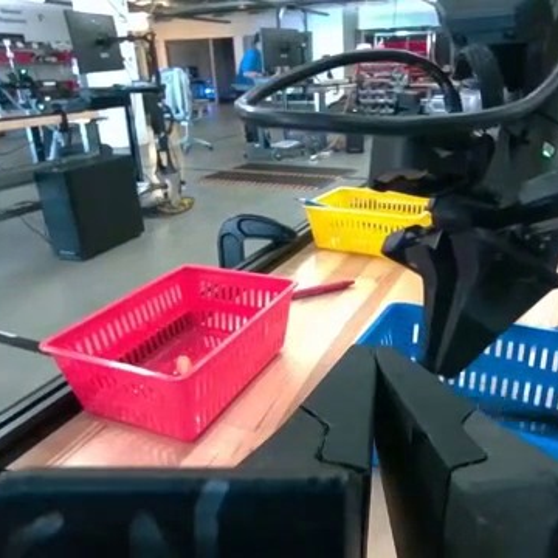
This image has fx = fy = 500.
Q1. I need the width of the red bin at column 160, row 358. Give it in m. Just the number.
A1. 0.160

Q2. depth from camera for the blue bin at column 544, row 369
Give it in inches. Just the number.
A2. 12.5

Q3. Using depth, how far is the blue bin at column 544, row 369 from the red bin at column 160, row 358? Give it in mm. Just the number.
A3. 282

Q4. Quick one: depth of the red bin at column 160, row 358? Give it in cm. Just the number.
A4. 39.6

